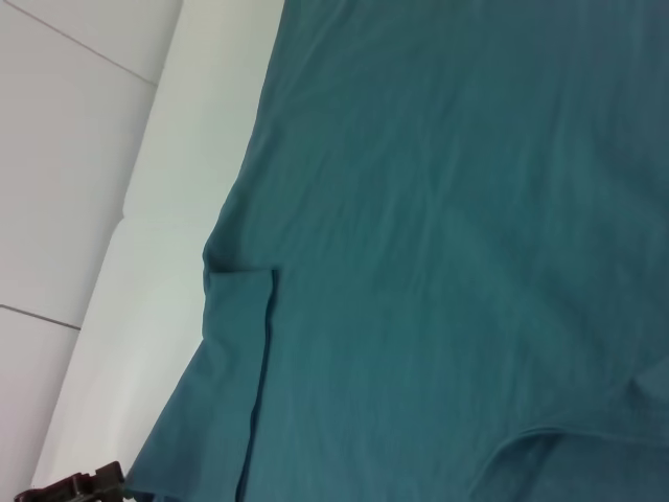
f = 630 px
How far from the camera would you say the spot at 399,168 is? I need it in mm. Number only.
458
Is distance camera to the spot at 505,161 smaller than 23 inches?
yes
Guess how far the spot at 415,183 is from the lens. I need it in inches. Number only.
17.3
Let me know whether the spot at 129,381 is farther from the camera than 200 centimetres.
no
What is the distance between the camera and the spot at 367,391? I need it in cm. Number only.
40.6
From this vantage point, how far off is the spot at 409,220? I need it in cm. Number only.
43.1
